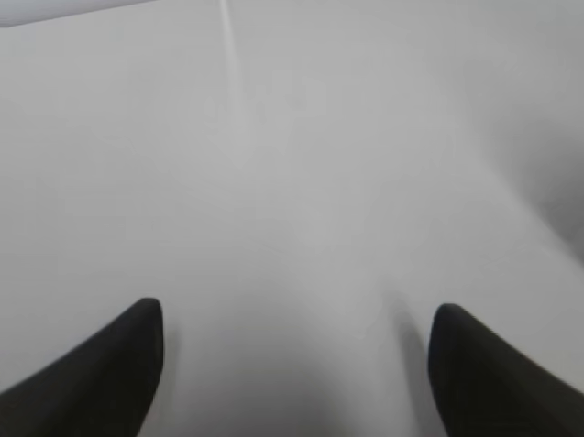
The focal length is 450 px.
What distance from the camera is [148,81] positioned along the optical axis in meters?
0.263

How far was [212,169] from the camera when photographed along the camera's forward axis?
20.1 cm

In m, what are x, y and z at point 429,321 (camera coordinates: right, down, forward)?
(0.042, 0.031, 0.139)

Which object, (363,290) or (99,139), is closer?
(363,290)

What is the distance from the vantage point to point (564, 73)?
223 mm

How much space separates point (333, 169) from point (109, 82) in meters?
0.158

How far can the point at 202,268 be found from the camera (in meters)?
0.161

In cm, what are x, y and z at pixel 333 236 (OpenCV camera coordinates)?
(1.5, 0.7, 16.5)

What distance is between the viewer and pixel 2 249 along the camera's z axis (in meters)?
0.178

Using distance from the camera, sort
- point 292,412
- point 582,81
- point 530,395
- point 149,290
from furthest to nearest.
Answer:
1. point 582,81
2. point 149,290
3. point 292,412
4. point 530,395

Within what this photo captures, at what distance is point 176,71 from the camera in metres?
0.270

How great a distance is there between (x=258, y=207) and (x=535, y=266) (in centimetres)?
10.0

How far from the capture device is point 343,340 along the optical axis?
137 millimetres

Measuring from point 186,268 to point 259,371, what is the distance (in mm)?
48

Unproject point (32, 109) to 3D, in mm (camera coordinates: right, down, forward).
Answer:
(-145, -61, 253)

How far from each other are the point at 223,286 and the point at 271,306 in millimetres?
19

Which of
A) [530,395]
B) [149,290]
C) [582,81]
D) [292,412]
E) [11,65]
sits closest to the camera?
[530,395]

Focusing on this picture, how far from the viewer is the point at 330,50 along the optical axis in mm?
267

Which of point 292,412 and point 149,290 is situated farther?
point 149,290

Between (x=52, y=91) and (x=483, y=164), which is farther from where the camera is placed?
(x=52, y=91)

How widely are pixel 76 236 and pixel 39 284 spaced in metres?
0.023

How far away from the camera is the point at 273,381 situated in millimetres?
131

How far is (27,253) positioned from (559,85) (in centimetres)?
24.6
